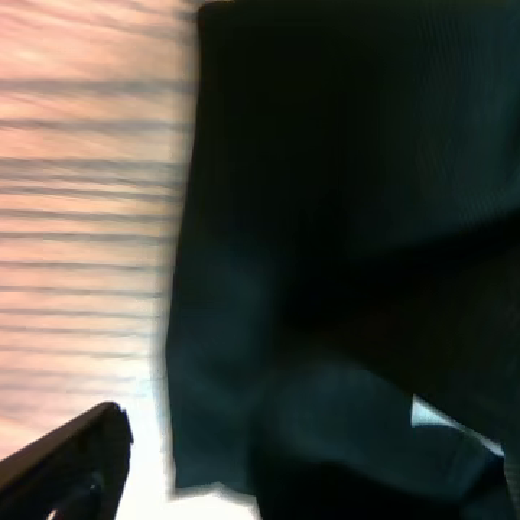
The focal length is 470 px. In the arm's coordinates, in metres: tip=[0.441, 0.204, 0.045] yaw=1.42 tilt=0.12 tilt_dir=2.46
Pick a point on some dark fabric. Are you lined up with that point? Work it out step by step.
Dark fabric: at (483, 215)
Where the gripper would land: (307, 322)
Gap right in the image ≈ 0.048 m
Gap up in the image ≈ 0.034 m
Image right, in the arm's axes = (cos(yaw), sin(yaw)) = (cos(1.42), sin(1.42)) = (0.150, 0.989)
Image up, in the arm's axes = (-sin(yaw), cos(yaw)) = (-0.989, 0.150)
Move = gap right × image right + gap up × image up = 0.048 × (0.150, 0.989) + 0.034 × (-0.989, 0.150) = (-0.026, 0.053) m
New position = tip + move = (0.441, 0.204) + (-0.026, 0.053) = (0.415, 0.257) m
Length of the move = √((-0.026)² + 0.053²) = 0.059 m
Lined up (within 0.02 m)? 0.059 ≥ 0.02, so no
